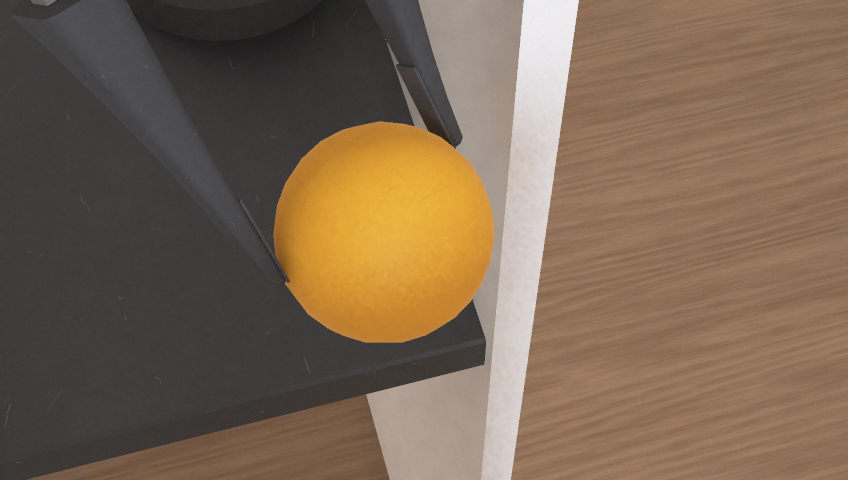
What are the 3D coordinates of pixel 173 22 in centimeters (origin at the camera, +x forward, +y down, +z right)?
(77.4, -12.7, -14.6)

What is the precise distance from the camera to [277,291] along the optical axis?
0.698 metres

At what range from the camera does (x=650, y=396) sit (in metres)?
1.684

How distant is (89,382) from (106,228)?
0.091 m

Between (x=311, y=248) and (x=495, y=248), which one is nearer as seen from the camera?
(x=311, y=248)

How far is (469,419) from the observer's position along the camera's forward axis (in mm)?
812

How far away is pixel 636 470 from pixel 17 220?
3.516 feet

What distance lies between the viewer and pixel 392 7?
17.51 inches

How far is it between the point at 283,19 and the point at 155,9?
7.4 cm

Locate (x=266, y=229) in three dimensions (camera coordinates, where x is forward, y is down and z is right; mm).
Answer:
(718, -6, -85)

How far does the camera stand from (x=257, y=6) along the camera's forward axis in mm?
762

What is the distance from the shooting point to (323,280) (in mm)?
435

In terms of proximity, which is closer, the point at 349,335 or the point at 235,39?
the point at 349,335

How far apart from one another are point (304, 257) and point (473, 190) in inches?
2.40

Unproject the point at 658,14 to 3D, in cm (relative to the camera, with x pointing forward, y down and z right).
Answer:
(201.1, -34.1, 35.5)

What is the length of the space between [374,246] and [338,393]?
0.273m

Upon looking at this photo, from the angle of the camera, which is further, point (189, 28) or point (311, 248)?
point (189, 28)

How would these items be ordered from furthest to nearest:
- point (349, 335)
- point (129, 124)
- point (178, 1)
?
point (178, 1), point (349, 335), point (129, 124)

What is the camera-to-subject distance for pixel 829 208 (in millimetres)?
1829

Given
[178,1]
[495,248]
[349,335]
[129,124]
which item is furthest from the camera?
[178,1]

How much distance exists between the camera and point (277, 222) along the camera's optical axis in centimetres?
45.1

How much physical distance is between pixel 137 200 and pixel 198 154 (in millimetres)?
326

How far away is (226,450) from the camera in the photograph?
164.8 centimetres
